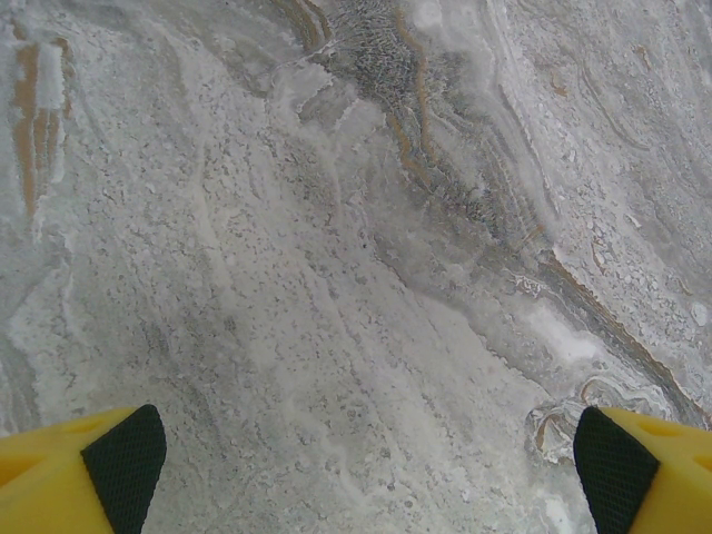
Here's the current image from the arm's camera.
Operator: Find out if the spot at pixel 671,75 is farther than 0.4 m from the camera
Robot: no
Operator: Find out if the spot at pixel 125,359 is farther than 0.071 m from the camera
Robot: yes
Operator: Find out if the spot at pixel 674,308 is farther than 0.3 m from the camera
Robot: no
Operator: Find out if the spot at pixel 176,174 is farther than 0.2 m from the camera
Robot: no
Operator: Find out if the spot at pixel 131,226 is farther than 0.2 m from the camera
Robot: no
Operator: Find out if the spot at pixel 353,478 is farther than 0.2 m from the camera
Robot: no
